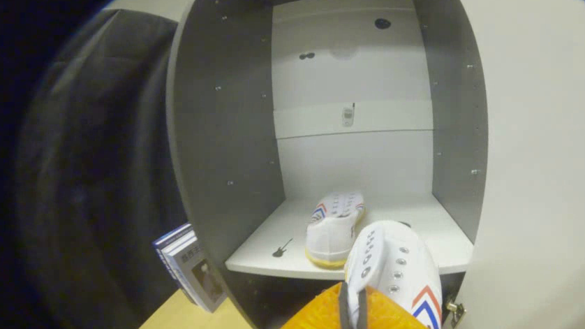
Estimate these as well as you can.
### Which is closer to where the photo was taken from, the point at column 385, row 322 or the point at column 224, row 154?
point at column 385, row 322

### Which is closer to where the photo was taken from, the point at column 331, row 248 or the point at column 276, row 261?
point at column 331, row 248

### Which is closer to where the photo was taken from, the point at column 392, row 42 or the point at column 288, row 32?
point at column 392, row 42

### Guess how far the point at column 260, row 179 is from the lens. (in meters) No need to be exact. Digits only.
0.44

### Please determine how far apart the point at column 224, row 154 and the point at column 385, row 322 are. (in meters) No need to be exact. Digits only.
0.31

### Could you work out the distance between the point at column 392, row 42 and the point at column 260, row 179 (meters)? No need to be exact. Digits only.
0.44

